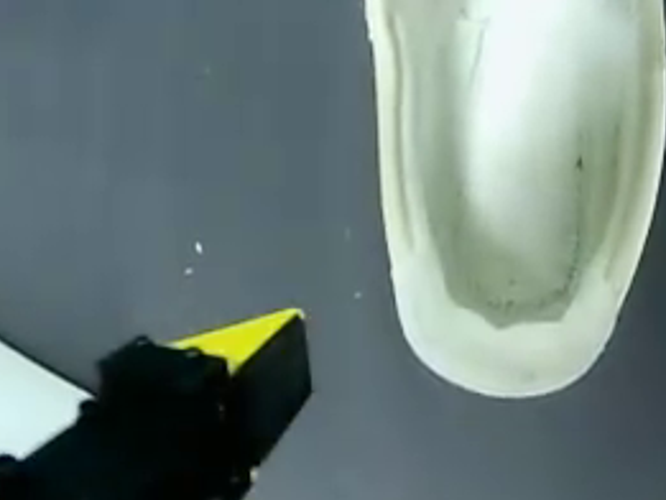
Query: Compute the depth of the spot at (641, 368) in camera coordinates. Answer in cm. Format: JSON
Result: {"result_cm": 20}
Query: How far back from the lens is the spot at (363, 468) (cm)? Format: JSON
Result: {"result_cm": 26}
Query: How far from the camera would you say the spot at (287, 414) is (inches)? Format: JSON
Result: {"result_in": 4}
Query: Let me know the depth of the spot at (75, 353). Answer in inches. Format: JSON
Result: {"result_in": 13}
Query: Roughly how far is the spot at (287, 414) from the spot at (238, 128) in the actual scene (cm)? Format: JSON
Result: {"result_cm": 17}
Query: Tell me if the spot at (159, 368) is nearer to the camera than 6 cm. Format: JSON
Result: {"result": false}
